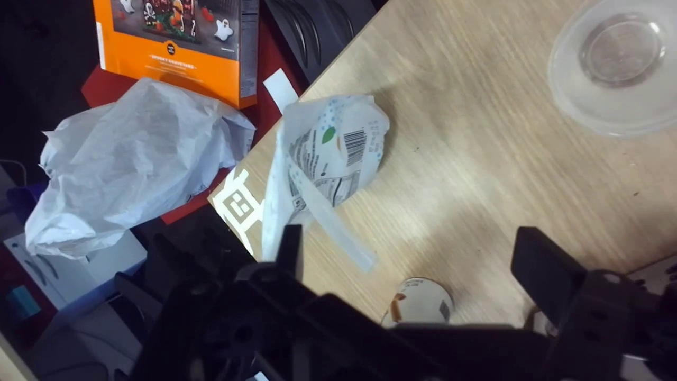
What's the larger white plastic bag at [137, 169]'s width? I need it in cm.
23.3 centimeters.
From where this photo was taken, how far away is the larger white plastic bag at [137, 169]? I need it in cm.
61.7 centimeters.
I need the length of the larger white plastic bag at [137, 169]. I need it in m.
0.357 meters.
